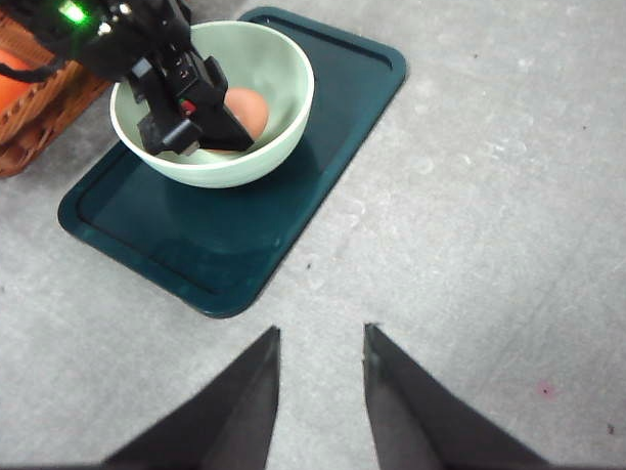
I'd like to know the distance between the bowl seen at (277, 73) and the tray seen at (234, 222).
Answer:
~11.5 cm
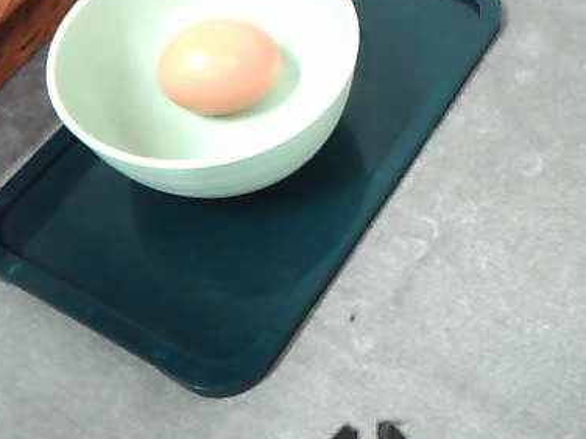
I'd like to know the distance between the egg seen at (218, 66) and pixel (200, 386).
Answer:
~14.9 cm
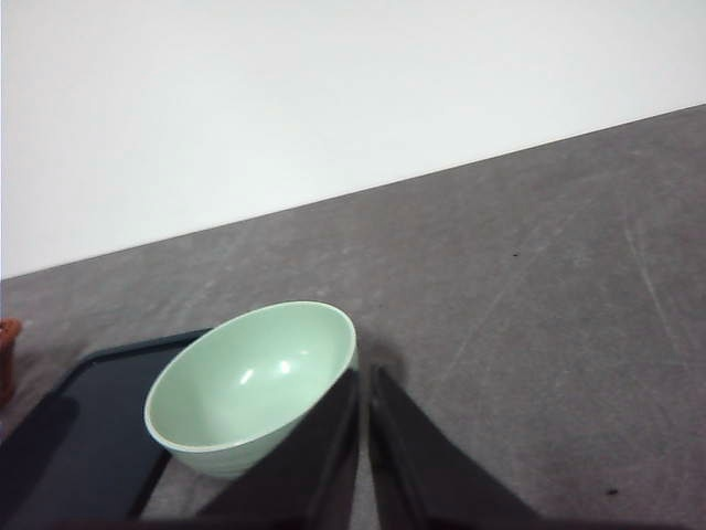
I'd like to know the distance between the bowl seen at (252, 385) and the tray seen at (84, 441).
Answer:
~13.7 cm
